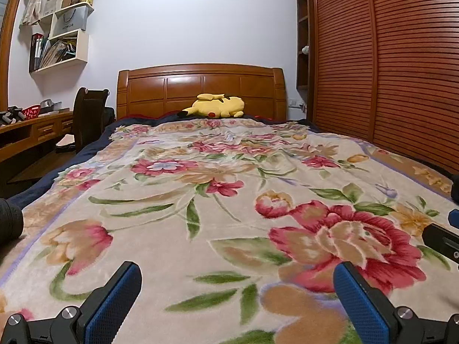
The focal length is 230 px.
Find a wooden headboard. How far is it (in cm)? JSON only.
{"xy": [201, 90], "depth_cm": 163.4}
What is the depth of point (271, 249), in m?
0.325
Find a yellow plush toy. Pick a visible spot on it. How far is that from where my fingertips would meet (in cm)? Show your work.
Where the fingertips would meet: at (237, 261), depth ≈ 13.1 cm
Yellow plush toy: at (216, 105), depth ≈ 153.3 cm
Forward = object depth - fingertip depth = 153.3 - 13.1 = 140.2 cm
Right of the fingertips ≈ -15.2 cm
Down from the fingertips ≈ -71.7 cm
Total distance = sqrt(forward^2 + right^2 + down^2) = sqrt(140.2^2 + (-15.2)^2 + (-71.7)^2) = 158.2 cm
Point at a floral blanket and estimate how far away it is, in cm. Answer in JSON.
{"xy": [227, 181], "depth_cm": 57.0}
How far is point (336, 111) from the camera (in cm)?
129.4
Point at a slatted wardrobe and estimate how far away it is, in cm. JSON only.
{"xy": [409, 62], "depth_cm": 66.3}
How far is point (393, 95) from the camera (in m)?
0.816
